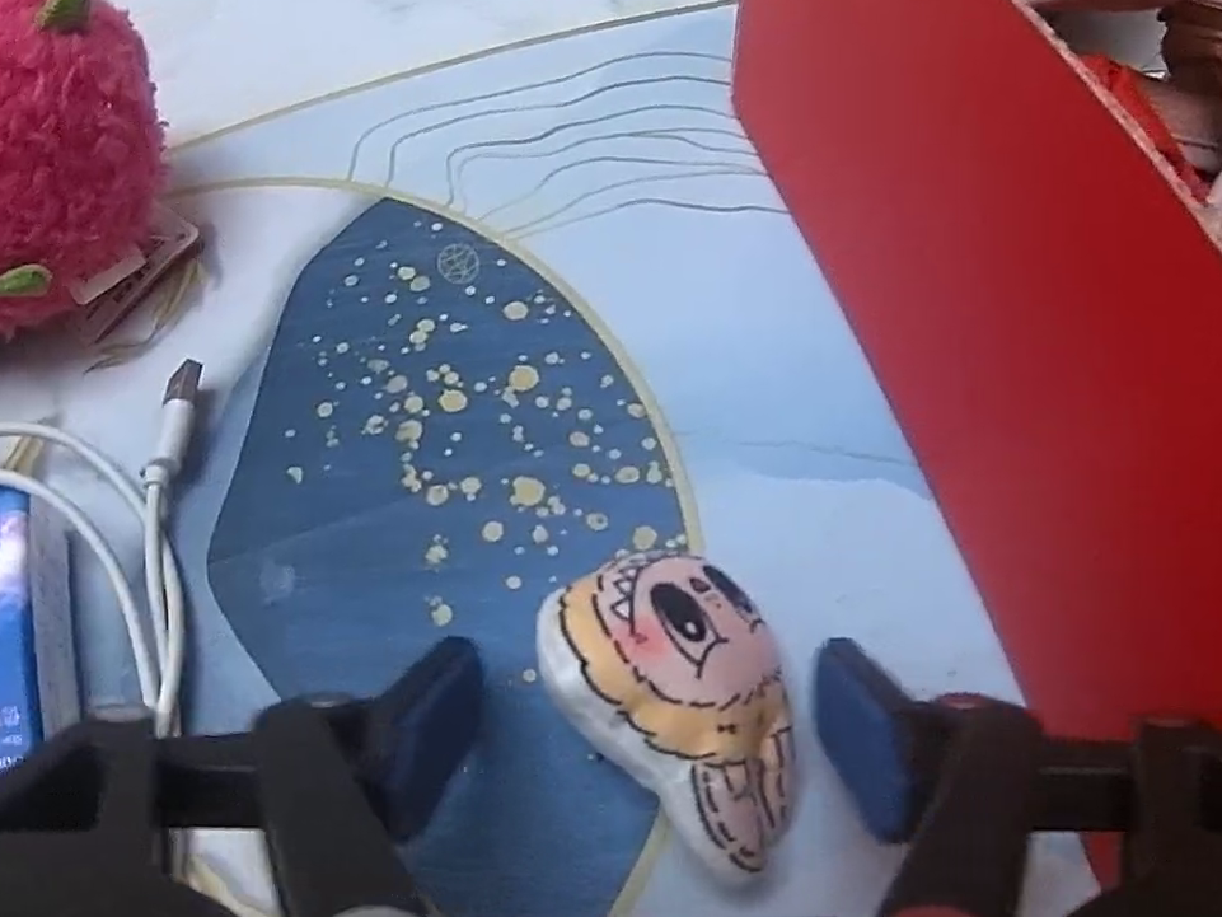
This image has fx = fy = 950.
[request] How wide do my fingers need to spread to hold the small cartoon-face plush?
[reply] 3 centimeters
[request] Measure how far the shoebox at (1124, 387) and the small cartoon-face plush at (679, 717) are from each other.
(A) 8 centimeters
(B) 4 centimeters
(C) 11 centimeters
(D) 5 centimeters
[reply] (A) 8 centimeters
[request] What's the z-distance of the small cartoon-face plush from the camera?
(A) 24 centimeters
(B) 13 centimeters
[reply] (B) 13 centimeters
